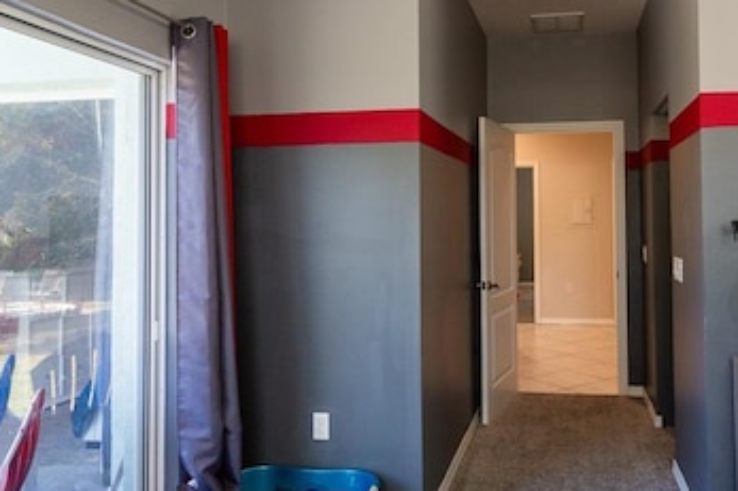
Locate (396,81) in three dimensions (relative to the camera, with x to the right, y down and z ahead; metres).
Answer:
(0.13, -0.73, 2.51)

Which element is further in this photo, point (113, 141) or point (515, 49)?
point (515, 49)

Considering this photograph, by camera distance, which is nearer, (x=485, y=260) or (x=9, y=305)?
(x=9, y=305)

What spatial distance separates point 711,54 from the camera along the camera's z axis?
2.08 m

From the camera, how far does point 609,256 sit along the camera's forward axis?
6.64 m

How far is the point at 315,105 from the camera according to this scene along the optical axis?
263cm

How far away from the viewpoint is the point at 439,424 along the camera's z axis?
2.90 meters

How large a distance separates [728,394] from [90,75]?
275cm

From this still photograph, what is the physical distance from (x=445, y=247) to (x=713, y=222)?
4.39ft

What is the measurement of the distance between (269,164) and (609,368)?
12.4 ft

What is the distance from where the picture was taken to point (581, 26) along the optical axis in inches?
160

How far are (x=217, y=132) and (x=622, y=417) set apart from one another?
313 cm

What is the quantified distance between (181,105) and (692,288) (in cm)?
229

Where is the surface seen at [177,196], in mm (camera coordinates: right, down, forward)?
(-742, -212, 2520)

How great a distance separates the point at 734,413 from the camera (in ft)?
6.93

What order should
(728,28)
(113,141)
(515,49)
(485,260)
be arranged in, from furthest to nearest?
(515,49), (485,260), (113,141), (728,28)

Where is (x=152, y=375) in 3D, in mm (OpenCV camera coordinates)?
(-840, 510, 2615)

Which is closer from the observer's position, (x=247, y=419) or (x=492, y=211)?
(x=247, y=419)

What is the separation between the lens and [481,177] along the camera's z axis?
3.61 metres

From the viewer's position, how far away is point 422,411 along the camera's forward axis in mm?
2595

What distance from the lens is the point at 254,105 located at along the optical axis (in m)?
2.73

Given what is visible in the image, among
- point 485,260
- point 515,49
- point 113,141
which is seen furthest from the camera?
point 515,49

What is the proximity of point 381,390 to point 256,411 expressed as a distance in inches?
23.3
